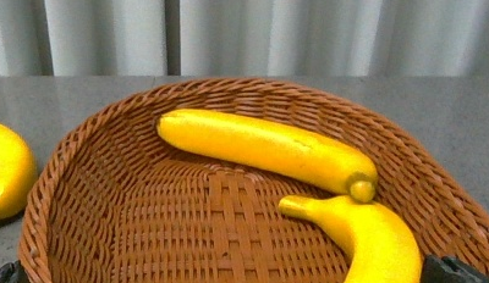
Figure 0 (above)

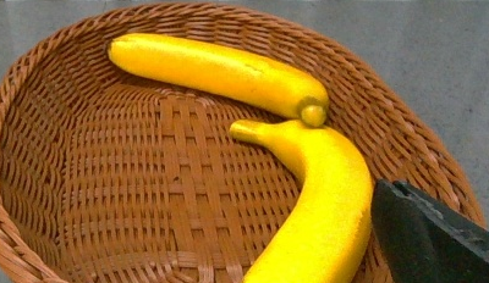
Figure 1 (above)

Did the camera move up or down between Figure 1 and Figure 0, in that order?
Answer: up
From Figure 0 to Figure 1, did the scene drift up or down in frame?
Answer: up
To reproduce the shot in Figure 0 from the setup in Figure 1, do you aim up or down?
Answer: up
